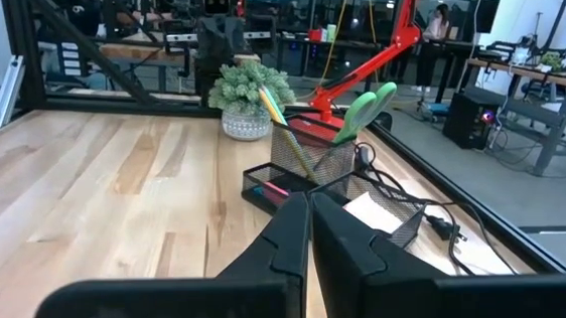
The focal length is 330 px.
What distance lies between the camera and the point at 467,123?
3.16 metres

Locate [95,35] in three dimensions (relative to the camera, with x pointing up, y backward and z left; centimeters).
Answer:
(64.4, -168.5, 98.1)

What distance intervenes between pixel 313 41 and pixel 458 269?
12.912 ft

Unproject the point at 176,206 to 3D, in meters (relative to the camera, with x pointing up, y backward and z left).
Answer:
(-0.058, -0.402, 0.130)

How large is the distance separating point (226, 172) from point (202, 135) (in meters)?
0.16

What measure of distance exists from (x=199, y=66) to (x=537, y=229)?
229.0 centimetres

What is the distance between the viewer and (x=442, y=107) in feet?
13.05

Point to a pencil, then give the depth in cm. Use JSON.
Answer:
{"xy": [270, 105], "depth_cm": 43.6}

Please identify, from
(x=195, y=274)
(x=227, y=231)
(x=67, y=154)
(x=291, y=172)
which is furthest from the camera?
(x=67, y=154)

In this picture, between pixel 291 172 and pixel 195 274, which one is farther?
pixel 291 172

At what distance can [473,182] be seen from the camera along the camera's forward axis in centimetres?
253.6

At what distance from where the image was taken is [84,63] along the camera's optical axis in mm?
1630

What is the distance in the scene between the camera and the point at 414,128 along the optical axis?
3662 mm

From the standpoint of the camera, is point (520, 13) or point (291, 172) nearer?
point (291, 172)

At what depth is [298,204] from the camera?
9.3 cm

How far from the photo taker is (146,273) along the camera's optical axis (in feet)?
0.99

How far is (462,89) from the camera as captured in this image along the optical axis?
363.1 centimetres

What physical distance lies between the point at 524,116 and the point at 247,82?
3.32 m
